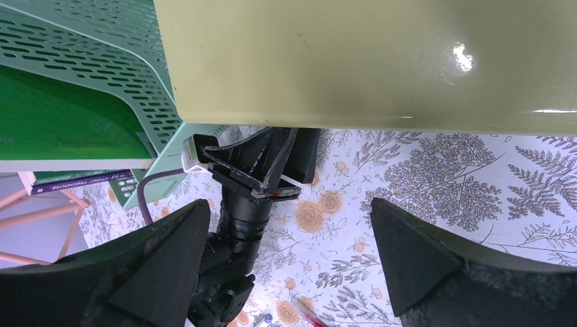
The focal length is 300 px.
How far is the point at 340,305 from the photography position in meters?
0.405

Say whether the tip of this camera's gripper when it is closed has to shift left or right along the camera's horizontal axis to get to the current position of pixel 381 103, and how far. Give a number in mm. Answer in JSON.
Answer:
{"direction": "right", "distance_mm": 49}

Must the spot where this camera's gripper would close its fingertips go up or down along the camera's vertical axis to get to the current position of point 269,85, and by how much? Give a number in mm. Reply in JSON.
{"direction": "up", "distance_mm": 70}

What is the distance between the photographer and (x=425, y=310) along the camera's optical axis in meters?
0.087

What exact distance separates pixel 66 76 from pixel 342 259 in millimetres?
426

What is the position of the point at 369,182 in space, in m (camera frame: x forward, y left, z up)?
(0.354, -0.094, -0.019)

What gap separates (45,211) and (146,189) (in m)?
0.324

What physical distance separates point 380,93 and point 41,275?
149 mm

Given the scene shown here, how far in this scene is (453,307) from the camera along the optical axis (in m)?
0.072

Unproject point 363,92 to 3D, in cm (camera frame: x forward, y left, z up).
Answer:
(15.9, -3.9, 4.0)

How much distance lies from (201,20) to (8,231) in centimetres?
67.6

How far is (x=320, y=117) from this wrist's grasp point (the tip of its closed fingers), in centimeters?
5.9

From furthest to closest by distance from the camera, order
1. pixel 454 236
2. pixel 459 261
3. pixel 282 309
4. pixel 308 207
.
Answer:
pixel 282 309, pixel 308 207, pixel 454 236, pixel 459 261

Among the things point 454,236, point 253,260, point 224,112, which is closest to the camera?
point 454,236

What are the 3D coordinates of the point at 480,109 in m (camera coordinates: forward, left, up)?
(0.134, -0.087, 0.026)

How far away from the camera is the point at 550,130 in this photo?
0.407 ft

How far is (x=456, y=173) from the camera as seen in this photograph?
0.302m

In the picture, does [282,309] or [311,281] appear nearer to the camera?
[311,281]

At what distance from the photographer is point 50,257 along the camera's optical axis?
24.42 inches

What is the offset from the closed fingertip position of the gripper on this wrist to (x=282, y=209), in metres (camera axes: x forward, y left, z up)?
(0.281, 0.012, -0.044)

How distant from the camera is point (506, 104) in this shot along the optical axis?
12.8cm

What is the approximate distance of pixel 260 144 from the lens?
312 millimetres

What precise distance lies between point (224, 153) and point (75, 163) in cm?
17.7

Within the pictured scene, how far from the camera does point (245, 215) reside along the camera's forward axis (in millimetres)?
327

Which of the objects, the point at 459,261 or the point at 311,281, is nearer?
the point at 459,261

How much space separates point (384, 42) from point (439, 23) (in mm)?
25

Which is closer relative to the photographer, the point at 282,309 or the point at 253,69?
the point at 253,69
